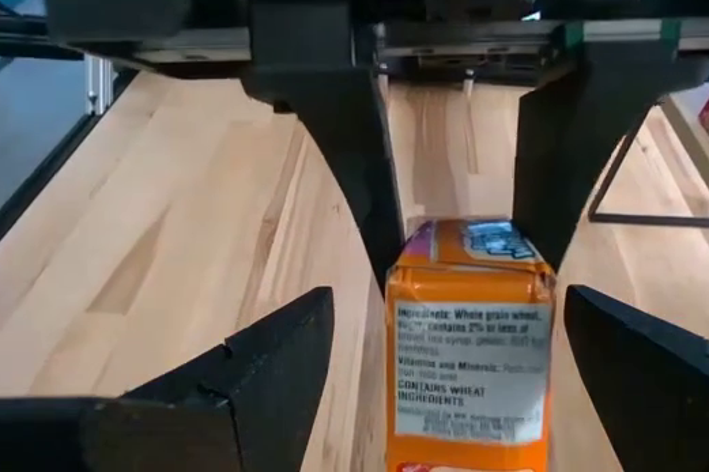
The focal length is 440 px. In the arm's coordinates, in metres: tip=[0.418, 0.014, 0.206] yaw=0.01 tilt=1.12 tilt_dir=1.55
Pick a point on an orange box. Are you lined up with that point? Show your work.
Orange box: at (472, 279)
Where the gripper would land if it went straight down: (455, 302)
Offset right in the image ≈ 0.002 m
Offset up in the image ≈ -0.002 m
Image right, in the arm's axes = (cos(yaw), sin(yaw)) = (cos(0.01), sin(0.01)) = (1.000, 0.010)
Image up, in the arm's axes = (-sin(yaw), cos(yaw)) = (-0.010, 1.000)
Move = offset right × image right + offset up × image up = 0.002 × (1.000, 0.010) + (-0.002) × (-0.010, 1.000) = (0.002, -0.002) m
Goal = tip + move = (0.418, 0.014) + (0.002, -0.002) = (0.420, 0.012) m
Length of the move = √(0.002² + (-0.002)²) = 0.003 m
Lined up (within 0.02 m)? 0.003 < 0.02, so yes
